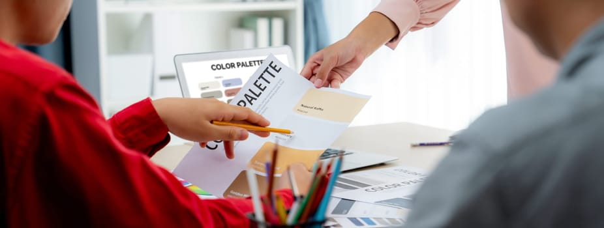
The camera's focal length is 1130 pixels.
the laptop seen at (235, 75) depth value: 1905 millimeters
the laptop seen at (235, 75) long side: 400 millimeters
